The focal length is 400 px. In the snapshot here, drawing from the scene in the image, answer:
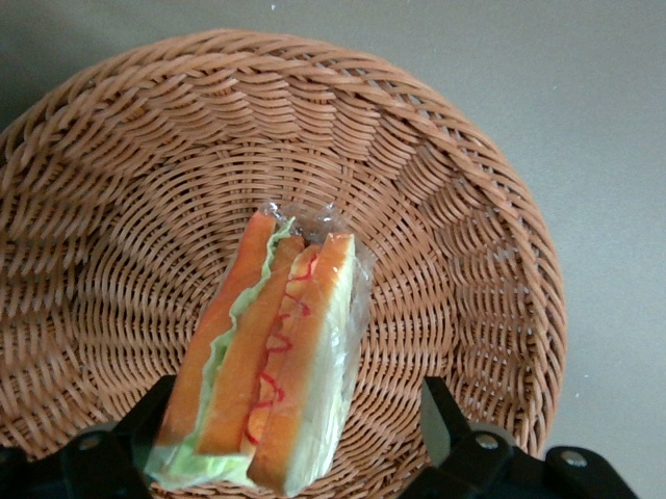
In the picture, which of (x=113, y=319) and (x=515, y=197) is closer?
(x=515, y=197)

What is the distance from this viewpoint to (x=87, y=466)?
96mm

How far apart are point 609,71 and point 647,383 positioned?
0.194 metres

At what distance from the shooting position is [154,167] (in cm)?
21.0

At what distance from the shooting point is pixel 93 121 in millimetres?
170

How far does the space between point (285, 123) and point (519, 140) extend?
0.427ft

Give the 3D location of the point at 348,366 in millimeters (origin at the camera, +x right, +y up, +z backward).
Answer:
(5, -48, -172)

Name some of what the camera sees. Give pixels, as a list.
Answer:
- clear-wrapped triangular sandwich [273,359]

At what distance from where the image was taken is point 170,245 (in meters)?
0.214

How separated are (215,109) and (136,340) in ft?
0.440

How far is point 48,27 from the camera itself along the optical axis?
20.5 centimetres

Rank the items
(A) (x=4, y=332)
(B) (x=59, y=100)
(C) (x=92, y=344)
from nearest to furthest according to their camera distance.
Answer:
(B) (x=59, y=100), (A) (x=4, y=332), (C) (x=92, y=344)

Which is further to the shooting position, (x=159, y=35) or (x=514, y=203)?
(x=159, y=35)

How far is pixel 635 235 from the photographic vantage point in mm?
238

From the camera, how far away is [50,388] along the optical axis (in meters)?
0.217

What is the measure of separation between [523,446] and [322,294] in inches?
5.14

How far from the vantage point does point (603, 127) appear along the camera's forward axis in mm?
224

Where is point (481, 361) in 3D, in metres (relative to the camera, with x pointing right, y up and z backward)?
(0.078, -0.057, -0.217)
